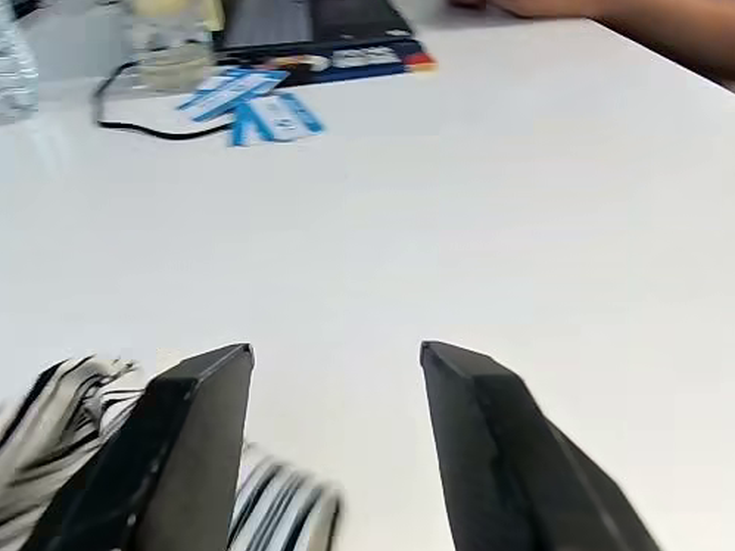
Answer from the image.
nearer the camera? the point at (61, 366) or the point at (517, 460)

point at (517, 460)

Are the camera and the point at (199, 398) separated by more than 12 cm? Write 1 for yes and 0 for no.

0

Estimate the distance from the camera to the point at (187, 441). (in cm) A rough figure will do. Digits only.

6

From the camera, how far is the point at (67, 416)? (in cm) A rough figure will do. Digits only.

18

distance from camera to the point at (469, 386)? (in cm) A rough figure will do. Digits only.

7

